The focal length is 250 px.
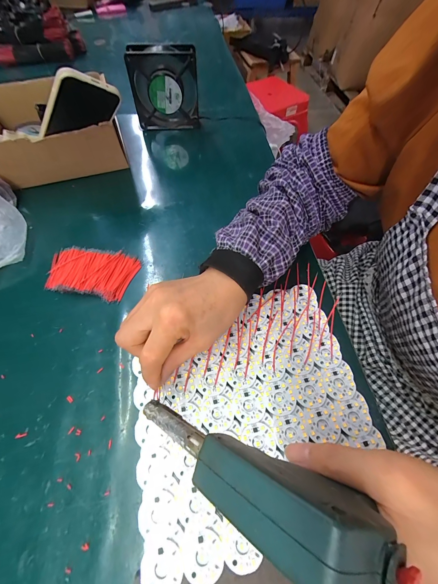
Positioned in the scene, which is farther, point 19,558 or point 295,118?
point 295,118

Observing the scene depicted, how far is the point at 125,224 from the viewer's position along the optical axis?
0.388m

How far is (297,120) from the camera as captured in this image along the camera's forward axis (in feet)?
3.601

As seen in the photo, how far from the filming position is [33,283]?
333 mm

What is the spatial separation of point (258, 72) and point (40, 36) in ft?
3.042

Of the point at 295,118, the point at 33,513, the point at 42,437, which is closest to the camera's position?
the point at 33,513

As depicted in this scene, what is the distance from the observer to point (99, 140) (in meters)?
0.378

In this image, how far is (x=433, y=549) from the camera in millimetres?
110

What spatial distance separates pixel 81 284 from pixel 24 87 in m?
0.377

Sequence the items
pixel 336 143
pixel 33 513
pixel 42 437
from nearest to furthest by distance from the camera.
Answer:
pixel 33 513 < pixel 42 437 < pixel 336 143

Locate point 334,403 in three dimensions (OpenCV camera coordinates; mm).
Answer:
(111, 107, 237)

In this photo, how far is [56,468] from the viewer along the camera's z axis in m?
0.230

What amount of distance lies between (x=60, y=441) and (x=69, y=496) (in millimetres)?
48

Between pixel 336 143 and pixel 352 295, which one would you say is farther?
pixel 352 295

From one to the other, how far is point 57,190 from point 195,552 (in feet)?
1.684

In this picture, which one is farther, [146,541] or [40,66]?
[40,66]

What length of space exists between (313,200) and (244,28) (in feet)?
6.887

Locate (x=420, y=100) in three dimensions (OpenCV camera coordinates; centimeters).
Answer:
(16.1, -15.3, 19.7)

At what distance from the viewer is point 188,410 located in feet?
0.772

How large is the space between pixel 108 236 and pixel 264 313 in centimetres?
26.2

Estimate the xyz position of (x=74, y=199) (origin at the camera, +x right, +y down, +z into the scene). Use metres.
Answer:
(-0.248, -0.159, 0.423)

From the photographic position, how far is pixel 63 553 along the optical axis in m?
0.202

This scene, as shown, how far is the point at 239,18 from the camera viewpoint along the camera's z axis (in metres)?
1.575
